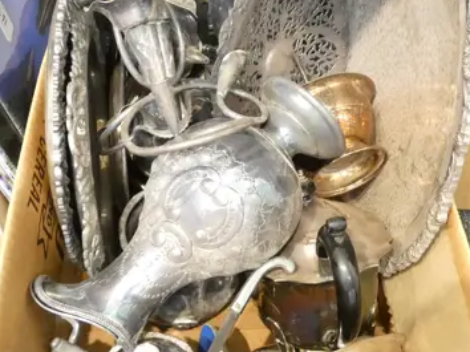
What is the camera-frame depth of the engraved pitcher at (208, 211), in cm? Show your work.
Edge pixels: (50, 313), (332, 114)
Actual span across the view ≈ 31.1 cm
Apparent span = √((332 - 50)² + (313 - 114)²) = 345 px
Focal length ≈ 650 px
Distance from the camera = focal length · actual span / apparent span = 650 · 31.1 / 345 = 58.6 cm
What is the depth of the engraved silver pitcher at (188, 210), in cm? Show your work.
Edge pixels: (49, 312), (333, 116)
Actual span across the view ≈ 31.1 cm
Apparent span = √((333 - 49)² + (312 - 116)²) = 345 px
Distance from the camera = focal length · actual span / apparent span = 650 · 31.1 / 345 = 58.6 cm
